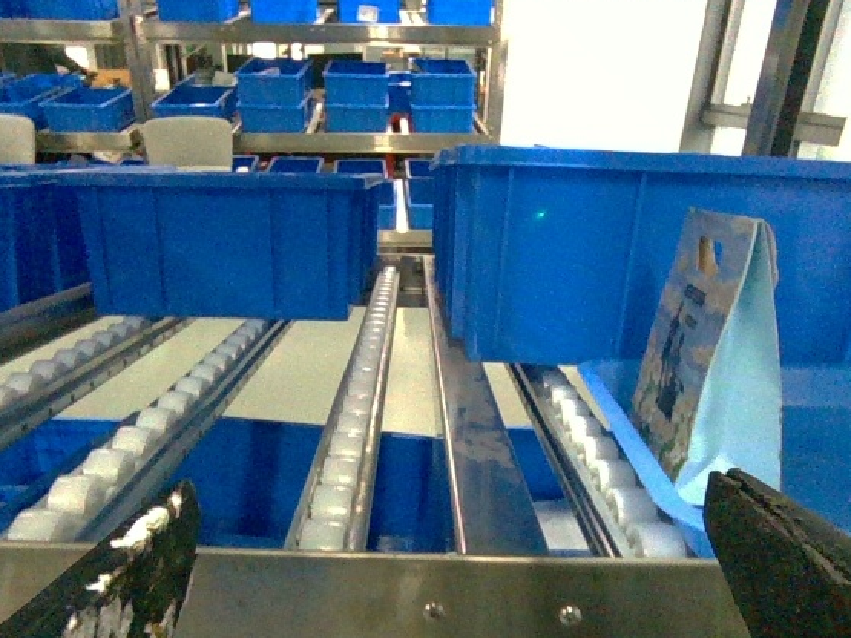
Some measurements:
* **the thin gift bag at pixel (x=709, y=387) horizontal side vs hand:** right
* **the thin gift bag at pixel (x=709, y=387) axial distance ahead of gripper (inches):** 7.6
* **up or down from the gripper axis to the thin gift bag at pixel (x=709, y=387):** down
